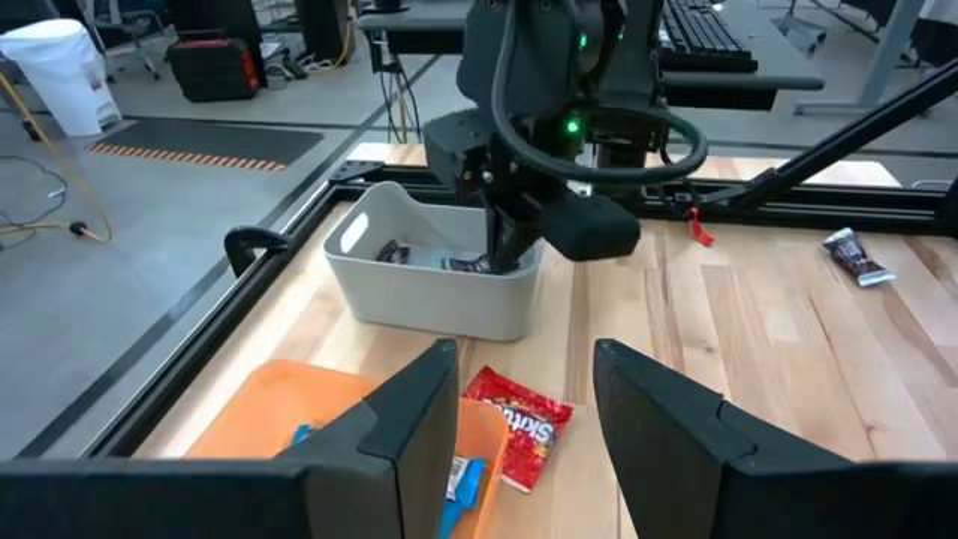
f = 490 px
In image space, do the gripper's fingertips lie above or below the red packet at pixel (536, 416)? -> The gripper's fingertips appear above the red packet at pixel (536, 416) in the image.
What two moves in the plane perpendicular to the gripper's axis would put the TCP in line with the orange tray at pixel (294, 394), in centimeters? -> You'd move 14.6 cm left and 14.4 cm down.
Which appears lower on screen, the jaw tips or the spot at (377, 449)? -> In the photo, the spot at (377, 449) appears lower than the jaw tips.
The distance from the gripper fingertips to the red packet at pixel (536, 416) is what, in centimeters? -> It's 28.0 cm.
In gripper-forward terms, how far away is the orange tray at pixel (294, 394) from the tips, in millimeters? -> Estimated 199 mm.
